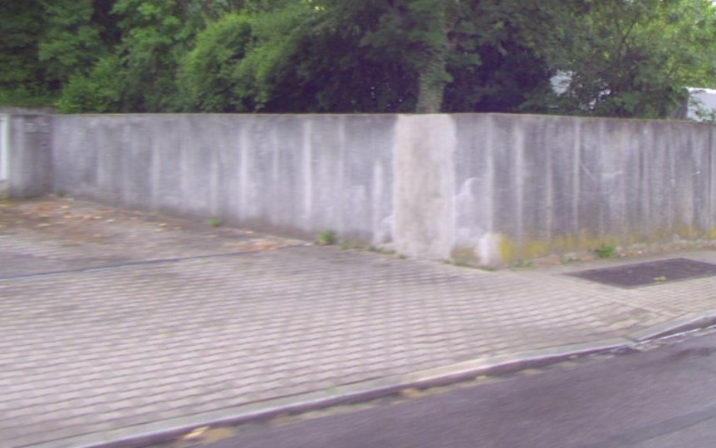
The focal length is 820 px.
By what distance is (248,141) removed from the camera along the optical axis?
10.9 m

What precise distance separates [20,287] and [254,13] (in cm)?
1729

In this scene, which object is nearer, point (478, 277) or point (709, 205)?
point (478, 277)

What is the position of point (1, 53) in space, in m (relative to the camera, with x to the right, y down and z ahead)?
(-11.33, -5.32, 27.59)

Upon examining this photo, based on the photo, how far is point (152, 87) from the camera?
25393 mm

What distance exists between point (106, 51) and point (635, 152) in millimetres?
22850

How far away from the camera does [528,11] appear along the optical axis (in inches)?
514

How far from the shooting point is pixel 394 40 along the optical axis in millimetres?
12873

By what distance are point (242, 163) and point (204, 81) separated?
410 inches

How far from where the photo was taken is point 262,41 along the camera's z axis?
64.3ft

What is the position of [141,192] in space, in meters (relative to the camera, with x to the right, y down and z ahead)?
(-2.95, -0.44, 11.87)

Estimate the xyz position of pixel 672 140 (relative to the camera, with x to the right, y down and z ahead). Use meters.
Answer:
(4.41, -1.10, 11.12)

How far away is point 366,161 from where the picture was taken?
1009cm

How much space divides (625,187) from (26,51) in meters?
22.9

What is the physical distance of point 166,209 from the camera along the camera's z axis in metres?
11.7

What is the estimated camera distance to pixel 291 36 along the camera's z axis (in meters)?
18.1

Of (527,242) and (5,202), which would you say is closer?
(527,242)

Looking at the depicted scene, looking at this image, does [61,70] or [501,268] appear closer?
[501,268]

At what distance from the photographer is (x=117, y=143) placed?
39.5 feet

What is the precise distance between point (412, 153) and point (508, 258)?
5.42 ft

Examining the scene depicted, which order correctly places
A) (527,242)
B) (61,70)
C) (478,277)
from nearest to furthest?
(478,277), (527,242), (61,70)

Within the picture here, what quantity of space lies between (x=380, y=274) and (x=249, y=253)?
1.71 metres

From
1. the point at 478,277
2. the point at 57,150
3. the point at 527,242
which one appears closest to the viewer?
the point at 478,277
